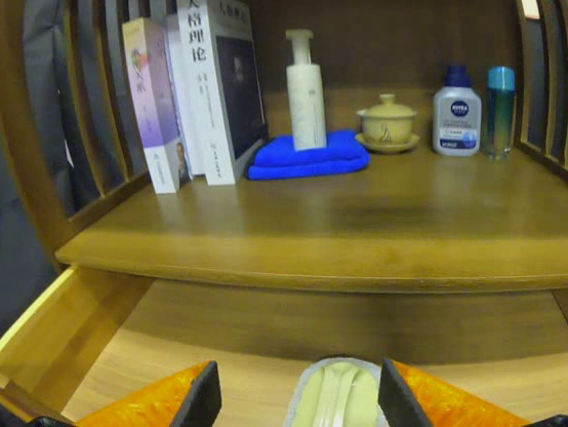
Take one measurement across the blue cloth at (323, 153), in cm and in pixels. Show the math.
Actual span ≈ 12.3 cm
Edge pixels: (254, 159), (365, 150)
Apparent span = √((365 − 254)² + (159 − 150)²) = 111 px
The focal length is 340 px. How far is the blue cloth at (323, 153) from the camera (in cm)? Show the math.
Distance from the camera = focal length × actual span / apparent span = 340 × 12.3 / 111 = 37.7 cm
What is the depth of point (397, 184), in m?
0.32
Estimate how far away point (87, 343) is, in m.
0.27
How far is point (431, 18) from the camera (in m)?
0.36
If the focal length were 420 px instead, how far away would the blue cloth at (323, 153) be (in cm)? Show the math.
Distance from the camera = focal length × actual span / apparent span = 420 × 12.3 / 111 = 46.5 cm
